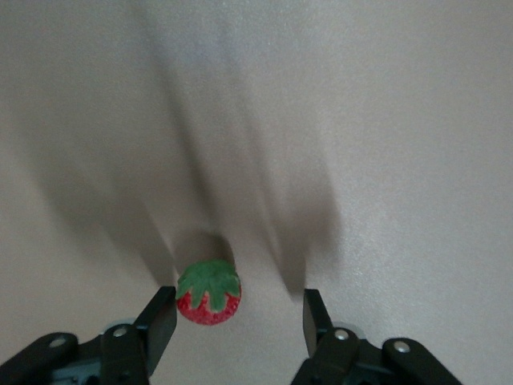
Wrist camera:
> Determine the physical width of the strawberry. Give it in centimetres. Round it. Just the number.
3
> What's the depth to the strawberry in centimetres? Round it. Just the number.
14
